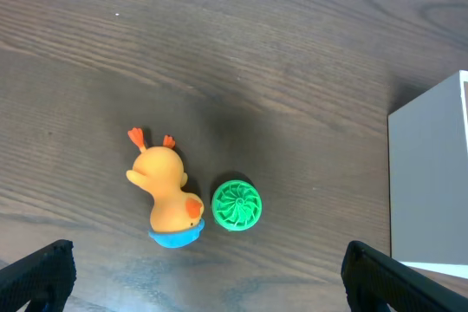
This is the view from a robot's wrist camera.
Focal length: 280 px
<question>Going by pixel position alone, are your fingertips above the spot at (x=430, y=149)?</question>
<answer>No.</answer>
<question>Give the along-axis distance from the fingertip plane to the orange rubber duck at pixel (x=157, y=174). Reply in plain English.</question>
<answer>The forward offset of the orange rubber duck at pixel (x=157, y=174) from the gripper's fingertips along the tool axis is 16.5 centimeters.</answer>
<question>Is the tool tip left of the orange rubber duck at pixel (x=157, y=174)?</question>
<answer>No.</answer>
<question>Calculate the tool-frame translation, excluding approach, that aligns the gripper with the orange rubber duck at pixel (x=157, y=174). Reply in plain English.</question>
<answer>The in-plane displacement from the gripper axis to the orange rubber duck at pixel (x=157, y=174) amounts to 4.5 centimeters left and 6.3 centimeters down.</answer>
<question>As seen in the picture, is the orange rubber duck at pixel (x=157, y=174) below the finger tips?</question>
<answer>No.</answer>
